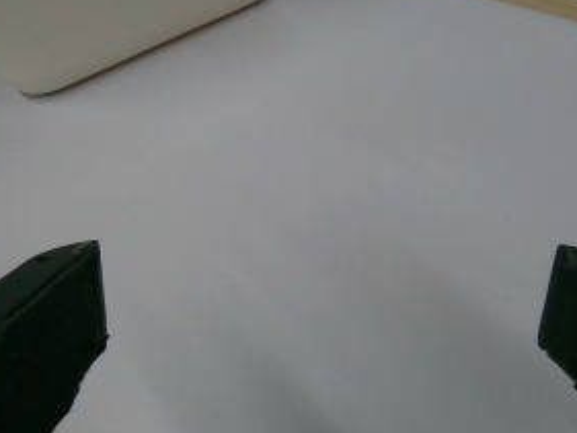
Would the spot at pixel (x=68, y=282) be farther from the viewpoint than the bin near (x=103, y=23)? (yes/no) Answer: no
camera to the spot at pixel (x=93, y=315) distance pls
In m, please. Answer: Around 0.085 m.
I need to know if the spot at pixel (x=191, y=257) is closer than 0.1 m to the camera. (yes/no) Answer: no
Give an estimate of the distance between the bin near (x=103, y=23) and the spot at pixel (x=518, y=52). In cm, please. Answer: Roughly 29.1 cm in a straight line.
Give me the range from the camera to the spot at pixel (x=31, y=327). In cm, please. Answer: Looks like 6.7 cm.
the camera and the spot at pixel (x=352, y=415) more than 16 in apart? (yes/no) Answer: no
